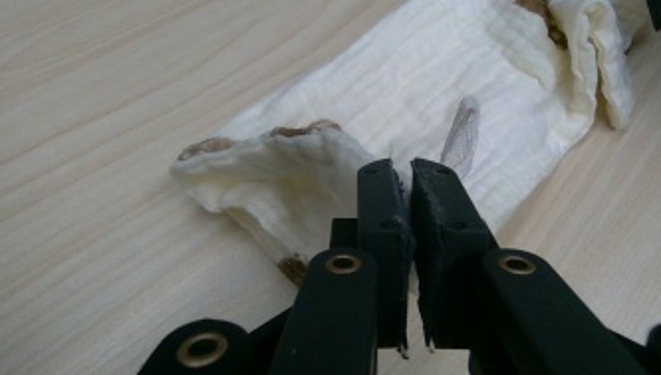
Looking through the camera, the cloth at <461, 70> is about 19 cm away.
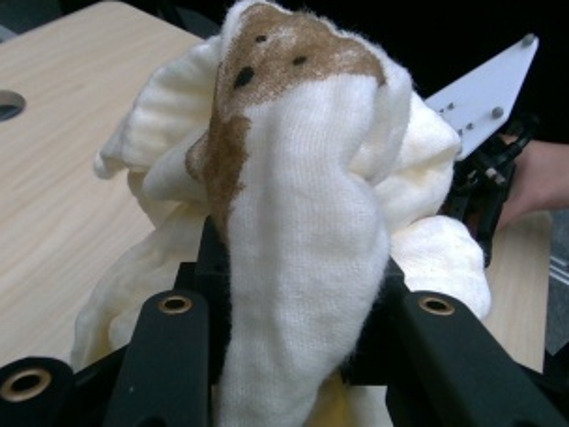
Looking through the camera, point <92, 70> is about 43 cm away.
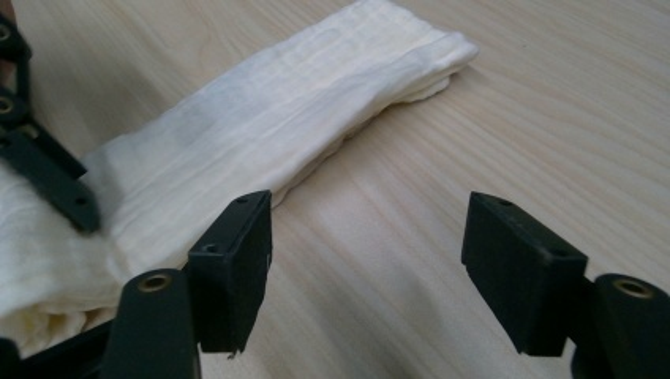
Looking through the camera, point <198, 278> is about 7 cm away.
